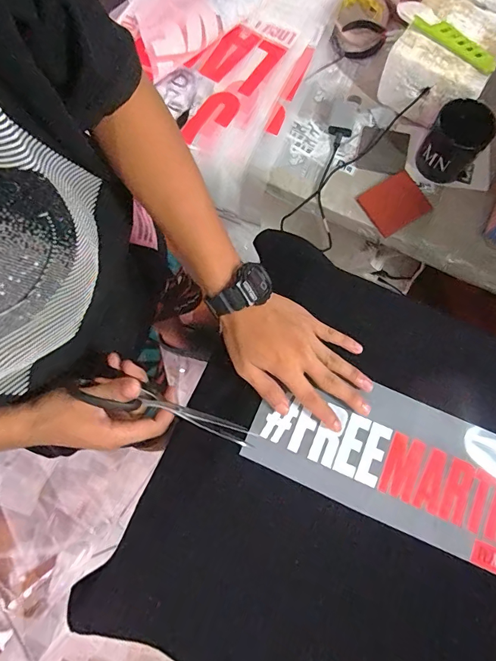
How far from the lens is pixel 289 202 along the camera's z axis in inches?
24.18

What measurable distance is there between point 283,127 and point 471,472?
543 mm

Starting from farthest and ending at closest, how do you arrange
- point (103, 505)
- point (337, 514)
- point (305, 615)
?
1. point (103, 505)
2. point (337, 514)
3. point (305, 615)

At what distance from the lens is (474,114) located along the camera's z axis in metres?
0.479

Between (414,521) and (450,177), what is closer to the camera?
(414,521)

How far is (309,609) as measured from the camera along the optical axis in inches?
18.47

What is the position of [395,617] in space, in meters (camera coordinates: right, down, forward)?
(0.164, 0.300, 0.457)

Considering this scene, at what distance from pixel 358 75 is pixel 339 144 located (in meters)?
0.140

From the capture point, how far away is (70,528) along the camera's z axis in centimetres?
128.5

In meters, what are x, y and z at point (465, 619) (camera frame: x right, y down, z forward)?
(0.239, 0.302, 0.449)

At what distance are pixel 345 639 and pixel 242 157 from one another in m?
0.621

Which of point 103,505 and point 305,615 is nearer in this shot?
point 305,615

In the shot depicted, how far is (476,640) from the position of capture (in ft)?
1.443

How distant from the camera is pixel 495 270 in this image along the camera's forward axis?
0.554 metres

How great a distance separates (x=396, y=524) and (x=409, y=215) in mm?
410

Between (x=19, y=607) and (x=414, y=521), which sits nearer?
(x=414, y=521)

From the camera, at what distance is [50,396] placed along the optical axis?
397 mm

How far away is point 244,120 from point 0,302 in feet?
1.542

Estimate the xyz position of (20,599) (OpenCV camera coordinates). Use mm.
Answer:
(-608, 715, 1278)

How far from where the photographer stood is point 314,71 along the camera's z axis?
0.617m

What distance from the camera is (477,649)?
1.430 ft

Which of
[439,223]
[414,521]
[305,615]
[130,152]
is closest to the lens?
[130,152]

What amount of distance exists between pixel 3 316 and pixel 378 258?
53.4 centimetres
